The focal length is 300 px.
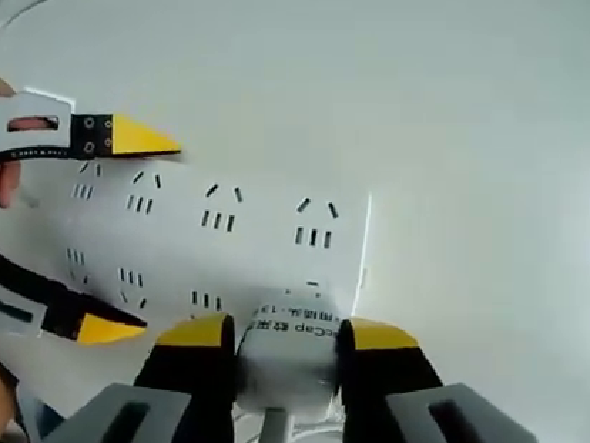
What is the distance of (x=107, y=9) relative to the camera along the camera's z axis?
0.18 metres

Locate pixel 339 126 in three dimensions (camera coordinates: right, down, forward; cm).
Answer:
(2.6, -5.4, 16.3)

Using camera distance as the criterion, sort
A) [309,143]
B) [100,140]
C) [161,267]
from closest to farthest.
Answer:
1. [100,140]
2. [161,267]
3. [309,143]

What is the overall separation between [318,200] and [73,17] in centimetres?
29.2

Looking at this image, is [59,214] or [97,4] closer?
[59,214]

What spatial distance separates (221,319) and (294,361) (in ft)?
0.10

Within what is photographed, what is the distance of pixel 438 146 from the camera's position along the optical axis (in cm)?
15.9

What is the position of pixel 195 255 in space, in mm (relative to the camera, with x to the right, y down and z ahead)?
(-48, 17, 142)

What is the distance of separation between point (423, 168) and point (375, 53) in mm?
78

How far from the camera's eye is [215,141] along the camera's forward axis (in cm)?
16.8

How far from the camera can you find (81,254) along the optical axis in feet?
0.49

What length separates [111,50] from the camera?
0.17 meters

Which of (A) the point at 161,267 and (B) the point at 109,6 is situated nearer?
(A) the point at 161,267

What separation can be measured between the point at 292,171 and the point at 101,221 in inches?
4.50

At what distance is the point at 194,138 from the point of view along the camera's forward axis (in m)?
0.17

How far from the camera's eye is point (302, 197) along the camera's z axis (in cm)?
14.3

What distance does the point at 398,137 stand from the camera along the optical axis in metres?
0.16

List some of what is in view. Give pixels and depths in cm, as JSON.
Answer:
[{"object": "white charger", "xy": [290, 359], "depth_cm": 9.1}, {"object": "power strip", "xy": [215, 235], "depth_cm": 14.1}, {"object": "desk", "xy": [472, 66], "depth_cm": 15.6}]
